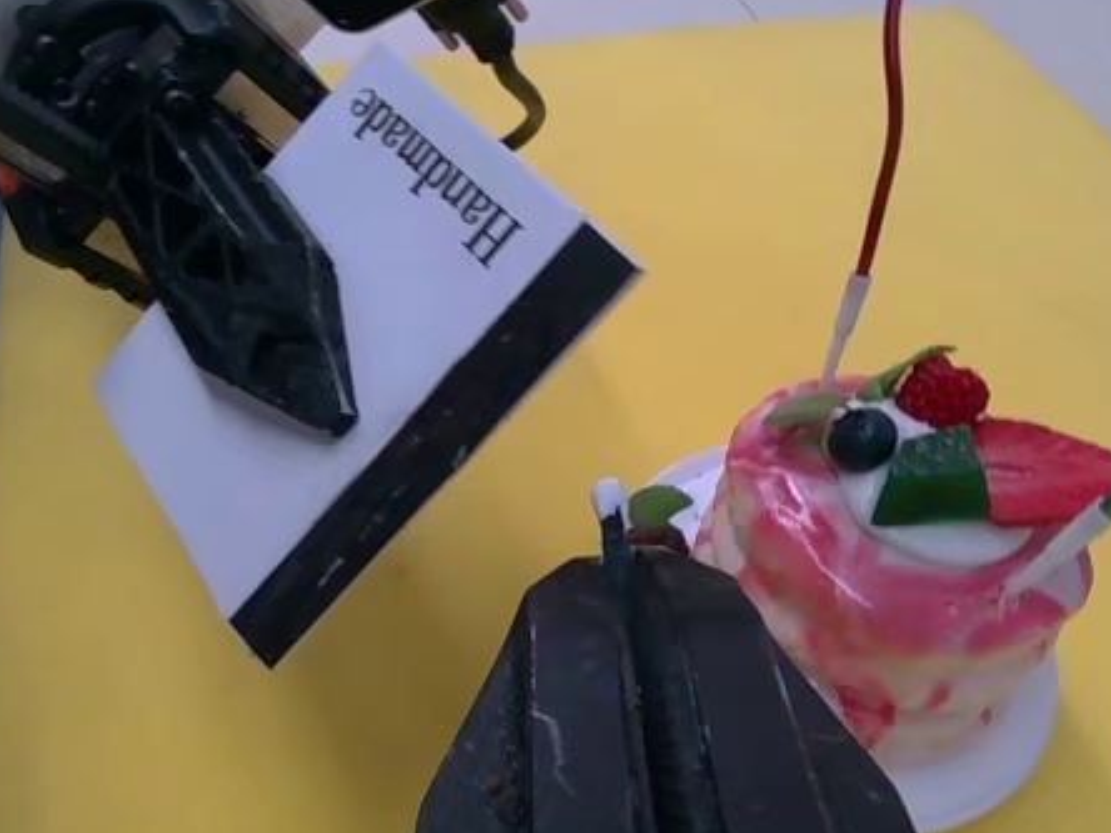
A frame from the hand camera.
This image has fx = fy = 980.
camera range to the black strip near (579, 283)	131 mm
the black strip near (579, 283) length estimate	75 mm
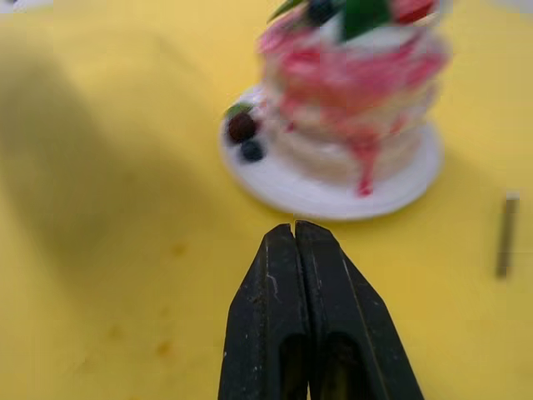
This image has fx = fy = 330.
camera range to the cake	138 mm
